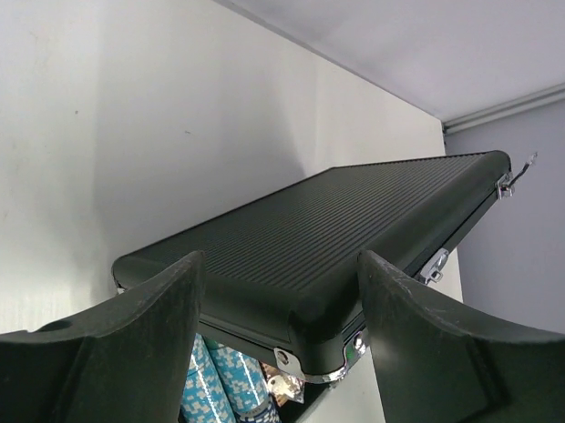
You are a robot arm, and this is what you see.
Operator: How far apart are the lid at pixel (336, 221) and the spot at (190, 18) in real space, point to point, in centimeters? Use a full sentence.
Robot: The distance separating the lid at pixel (336, 221) and the spot at (190, 18) is roughly 31.3 cm.
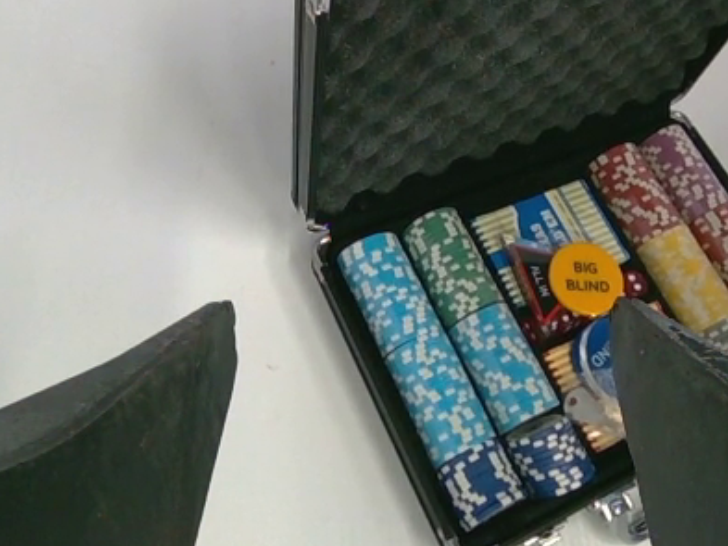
Operator: How far apart are the case at pixel (421, 341) and the spot at (408, 174) in real space, point to point, in centimeters? Use a full sentence.
Robot: The distance separating the case at pixel (421, 341) and the spot at (408, 174) is roughly 10.6 cm.
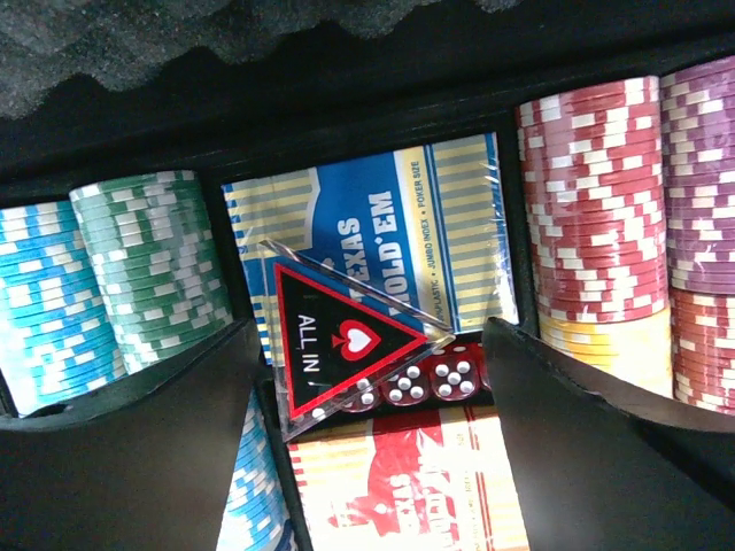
Operator: How far apart are the blue card deck at pixel (435, 230) and the red card deck at pixel (401, 483) in real space, point to point, in centimeters? Use a full sentence.
Robot: The distance separating the blue card deck at pixel (435, 230) and the red card deck at pixel (401, 483) is roughly 9.6 cm.
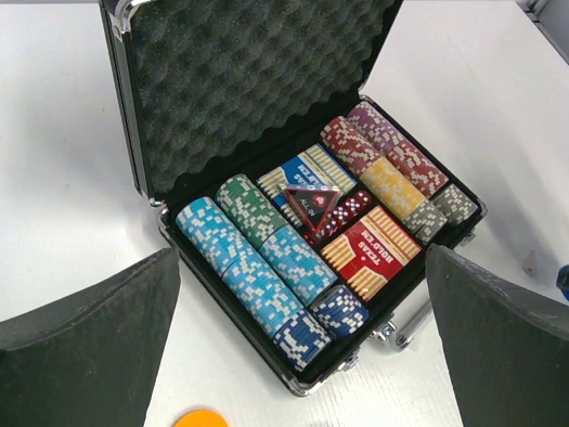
Operator: How far apart are the spot at (401, 337) and the spot at (391, 289) in real space, point to point, in centimeters? Use a full sentence.
Robot: The distance separating the spot at (401, 337) and the spot at (391, 289) is roughly 4.8 cm.
